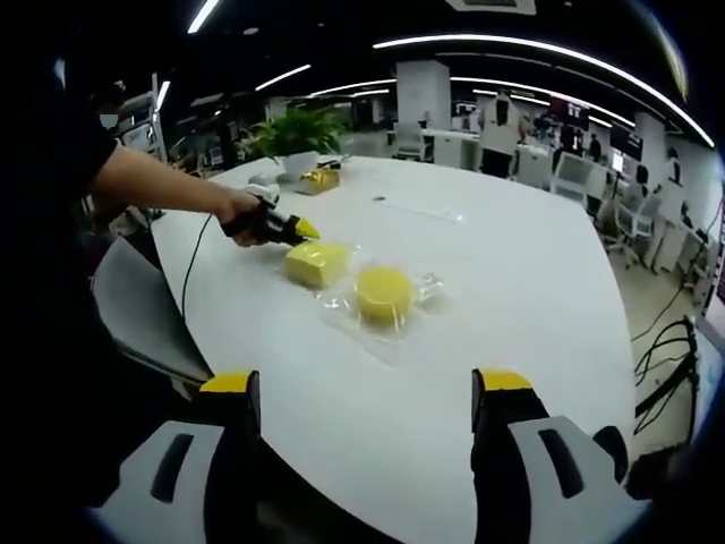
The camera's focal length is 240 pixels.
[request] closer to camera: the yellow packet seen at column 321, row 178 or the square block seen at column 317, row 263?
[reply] The square block
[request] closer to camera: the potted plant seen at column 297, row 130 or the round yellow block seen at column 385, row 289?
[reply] The round yellow block
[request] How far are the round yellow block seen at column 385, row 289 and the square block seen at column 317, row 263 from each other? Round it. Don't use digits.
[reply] Twelve centimetres
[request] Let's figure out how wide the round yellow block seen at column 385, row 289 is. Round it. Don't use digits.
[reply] Eight centimetres
